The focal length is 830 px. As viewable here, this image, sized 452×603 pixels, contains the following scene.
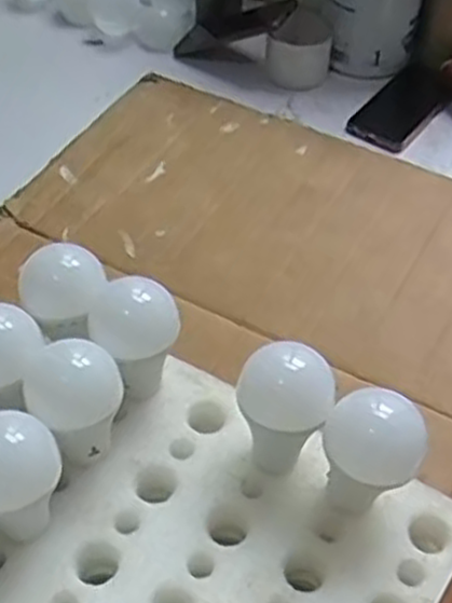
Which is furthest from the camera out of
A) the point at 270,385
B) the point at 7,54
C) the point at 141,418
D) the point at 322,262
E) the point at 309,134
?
the point at 7,54

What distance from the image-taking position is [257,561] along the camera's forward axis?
550mm

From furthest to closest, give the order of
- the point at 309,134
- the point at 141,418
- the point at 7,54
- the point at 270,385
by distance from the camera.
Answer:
the point at 7,54 > the point at 309,134 > the point at 141,418 > the point at 270,385

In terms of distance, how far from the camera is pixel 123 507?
0.577 meters

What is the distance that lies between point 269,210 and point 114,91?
28.9 centimetres

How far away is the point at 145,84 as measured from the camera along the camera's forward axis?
40.98 inches

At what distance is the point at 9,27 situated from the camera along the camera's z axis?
1135 mm

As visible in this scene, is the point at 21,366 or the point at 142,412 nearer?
the point at 21,366

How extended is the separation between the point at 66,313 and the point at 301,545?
0.770 feet

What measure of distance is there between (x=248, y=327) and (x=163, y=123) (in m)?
0.326

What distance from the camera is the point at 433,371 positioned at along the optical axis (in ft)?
2.480

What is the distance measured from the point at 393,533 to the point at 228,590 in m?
0.123

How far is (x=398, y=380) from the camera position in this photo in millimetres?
751

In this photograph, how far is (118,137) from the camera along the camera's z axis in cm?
98.1

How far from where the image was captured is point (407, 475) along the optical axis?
0.522 metres

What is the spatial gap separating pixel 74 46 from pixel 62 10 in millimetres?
73

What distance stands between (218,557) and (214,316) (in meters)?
0.290

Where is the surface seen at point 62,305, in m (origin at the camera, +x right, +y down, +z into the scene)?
(-0.120, 0.003, 0.602)

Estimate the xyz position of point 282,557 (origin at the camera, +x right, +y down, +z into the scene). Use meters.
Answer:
(0.038, 0.173, 0.555)

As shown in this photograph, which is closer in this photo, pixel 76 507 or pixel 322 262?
pixel 76 507

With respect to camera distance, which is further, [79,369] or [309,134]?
[309,134]

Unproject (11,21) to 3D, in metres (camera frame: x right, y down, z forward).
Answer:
(-0.294, -0.384, 1.140)

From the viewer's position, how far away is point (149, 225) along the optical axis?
2.884 ft
